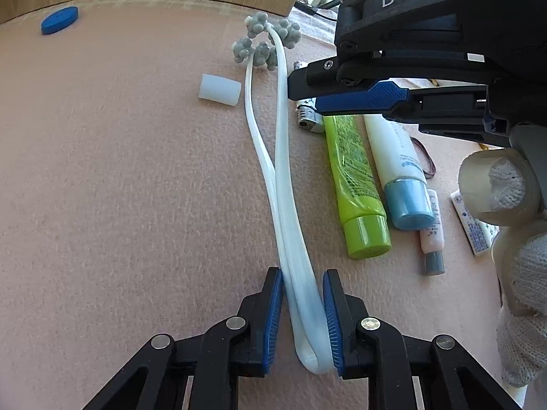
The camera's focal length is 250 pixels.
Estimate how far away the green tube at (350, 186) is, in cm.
15.6
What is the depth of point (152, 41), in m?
0.159
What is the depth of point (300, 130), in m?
0.187
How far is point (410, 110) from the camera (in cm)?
11.9
